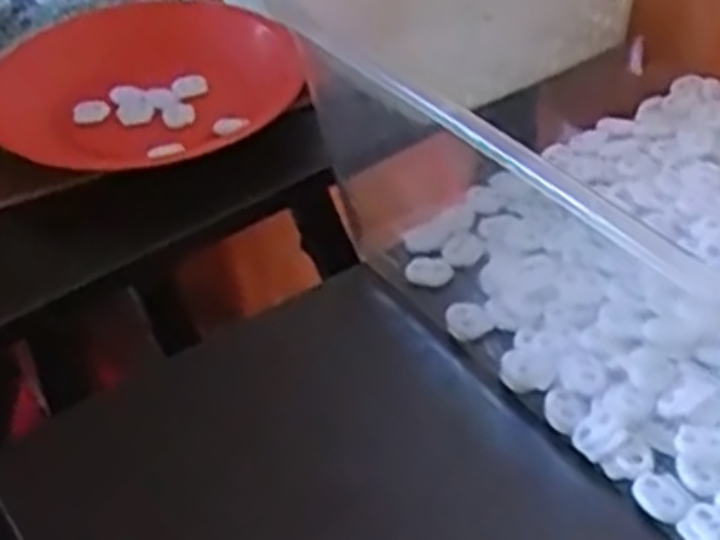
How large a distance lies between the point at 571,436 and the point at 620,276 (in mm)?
91

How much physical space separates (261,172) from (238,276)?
6.8cm

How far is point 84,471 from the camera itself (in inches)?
18.93

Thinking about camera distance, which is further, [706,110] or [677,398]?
[706,110]

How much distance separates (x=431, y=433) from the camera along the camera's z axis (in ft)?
1.537

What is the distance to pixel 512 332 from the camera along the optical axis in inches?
19.39

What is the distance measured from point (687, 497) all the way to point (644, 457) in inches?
0.88

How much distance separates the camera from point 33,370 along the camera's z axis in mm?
567

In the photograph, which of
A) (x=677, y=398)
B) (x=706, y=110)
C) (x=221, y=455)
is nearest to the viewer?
(x=677, y=398)

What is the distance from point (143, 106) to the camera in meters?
0.685

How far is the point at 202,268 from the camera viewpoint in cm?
60.5

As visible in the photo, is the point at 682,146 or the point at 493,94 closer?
the point at 682,146

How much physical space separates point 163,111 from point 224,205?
4.64 inches

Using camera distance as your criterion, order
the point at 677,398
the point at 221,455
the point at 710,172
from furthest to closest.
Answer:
the point at 710,172, the point at 221,455, the point at 677,398

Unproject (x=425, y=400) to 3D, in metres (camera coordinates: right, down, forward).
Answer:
(0.029, 0.058, 0.480)

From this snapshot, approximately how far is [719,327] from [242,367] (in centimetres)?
21.6

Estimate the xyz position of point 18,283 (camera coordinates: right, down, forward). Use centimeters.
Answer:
(-16.5, 0.7, 51.4)

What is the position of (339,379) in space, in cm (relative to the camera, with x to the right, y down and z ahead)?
(-1.0, 5.0, 49.4)

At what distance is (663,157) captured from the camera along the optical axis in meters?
0.564

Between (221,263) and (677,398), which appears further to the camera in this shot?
(221,263)

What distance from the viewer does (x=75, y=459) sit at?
487 mm

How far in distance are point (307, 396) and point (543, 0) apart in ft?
1.142

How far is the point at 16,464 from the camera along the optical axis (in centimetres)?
49.1
